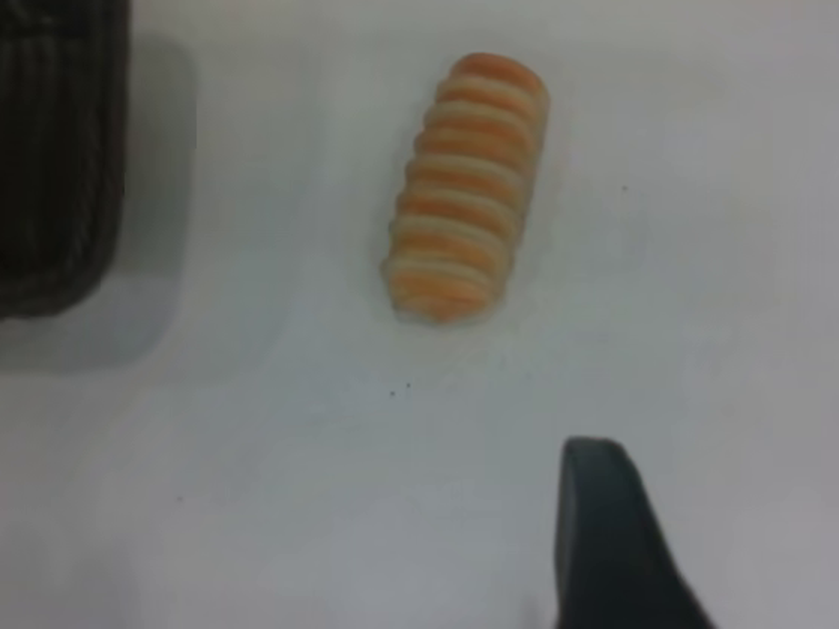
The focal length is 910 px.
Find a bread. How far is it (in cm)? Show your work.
Pixel: (470, 174)
Edges: (432, 320), (501, 57)
Size in pixels = sqrt((501 - 432)^2 + (320 - 57)^2) = 272 px
Physical size: about 14.3 cm
Depth = focal length * physical size / size in pixels = 910 * 14.3 / 272 = 47.8 cm
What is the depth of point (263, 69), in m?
0.519
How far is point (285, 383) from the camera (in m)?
0.451
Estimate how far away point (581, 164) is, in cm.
48.9
